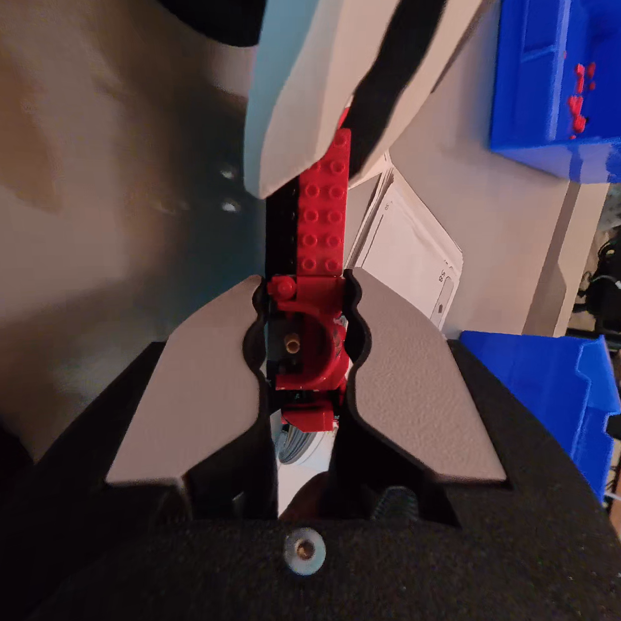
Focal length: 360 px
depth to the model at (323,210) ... 11.7 centimetres
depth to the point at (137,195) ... 13.4 centimetres
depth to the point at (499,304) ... 38.3 centimetres
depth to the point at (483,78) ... 28.7 centimetres
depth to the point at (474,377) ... 8.3 centimetres
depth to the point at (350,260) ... 21.9 centimetres
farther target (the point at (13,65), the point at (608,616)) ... the point at (13,65)
